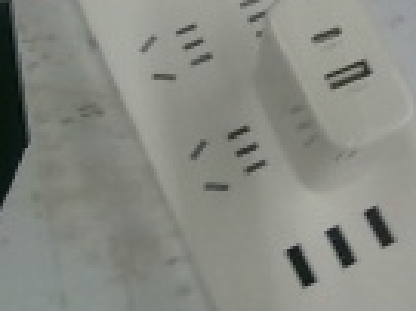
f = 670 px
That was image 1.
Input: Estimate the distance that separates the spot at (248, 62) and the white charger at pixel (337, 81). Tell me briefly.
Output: Roughly 6cm in a straight line.
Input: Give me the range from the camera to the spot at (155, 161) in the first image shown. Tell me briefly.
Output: It's roughly 22cm from the lens.
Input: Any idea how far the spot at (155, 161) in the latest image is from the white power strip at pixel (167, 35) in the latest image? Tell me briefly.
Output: My estimate is 5cm.
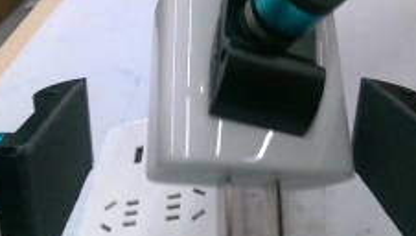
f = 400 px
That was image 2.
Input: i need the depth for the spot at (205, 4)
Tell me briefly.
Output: Roughly 11cm from the viewpoint.
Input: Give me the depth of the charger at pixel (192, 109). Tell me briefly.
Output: The depth is 10cm.
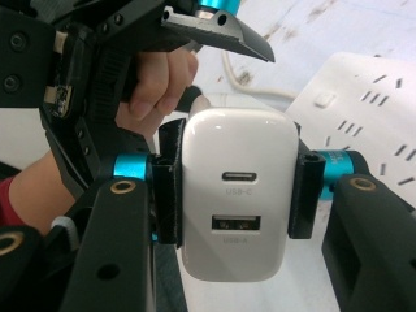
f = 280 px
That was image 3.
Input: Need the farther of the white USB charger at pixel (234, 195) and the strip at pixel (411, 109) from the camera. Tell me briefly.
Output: That's the strip.
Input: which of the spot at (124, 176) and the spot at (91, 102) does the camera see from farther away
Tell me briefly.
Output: That's the spot at (91, 102).
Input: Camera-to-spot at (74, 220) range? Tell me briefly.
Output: Its depth is about 8cm.
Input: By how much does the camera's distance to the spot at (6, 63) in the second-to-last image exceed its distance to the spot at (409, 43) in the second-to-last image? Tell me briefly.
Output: 20cm, approximately.
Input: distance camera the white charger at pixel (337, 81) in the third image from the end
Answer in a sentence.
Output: The camera is 18cm from the white charger at pixel (337, 81) in the third image from the end.
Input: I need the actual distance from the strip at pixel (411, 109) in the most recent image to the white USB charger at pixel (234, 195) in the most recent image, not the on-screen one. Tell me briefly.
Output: Around 14cm.
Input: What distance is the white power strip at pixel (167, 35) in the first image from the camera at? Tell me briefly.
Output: About 23cm.
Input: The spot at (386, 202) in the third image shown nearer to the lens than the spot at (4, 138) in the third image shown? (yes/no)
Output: yes
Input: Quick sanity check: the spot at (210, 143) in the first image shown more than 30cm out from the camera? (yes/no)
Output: no
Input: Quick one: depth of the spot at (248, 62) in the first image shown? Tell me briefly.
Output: I'd estimate 23cm.
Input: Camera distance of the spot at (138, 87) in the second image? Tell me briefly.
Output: Estimated at 34cm.
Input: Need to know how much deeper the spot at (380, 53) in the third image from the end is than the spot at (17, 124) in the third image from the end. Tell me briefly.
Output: Around 7cm deeper.
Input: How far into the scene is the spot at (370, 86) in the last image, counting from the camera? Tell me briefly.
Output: I'd estimate 19cm.
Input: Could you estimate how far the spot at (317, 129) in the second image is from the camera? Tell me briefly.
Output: Somewhere near 11cm.
